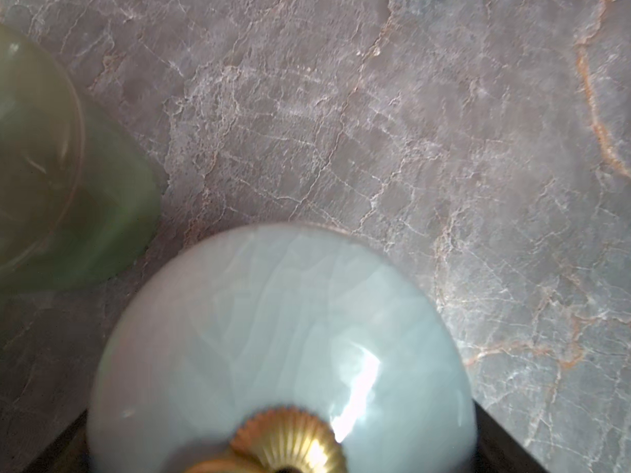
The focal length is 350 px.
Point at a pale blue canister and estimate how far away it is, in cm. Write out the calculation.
Position in the image: (270, 331)
Endpoints: (98, 367), (464, 367)
Apparent span = 464 - 98 = 366 px
Physical span ≈ 7.6 cm
Distance from the camera = focal length * physical span / apparent span = 350 * 7.6 / 366 = 7.3 cm
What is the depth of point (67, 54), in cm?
19.5
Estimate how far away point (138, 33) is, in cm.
19.8
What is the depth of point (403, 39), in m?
0.203
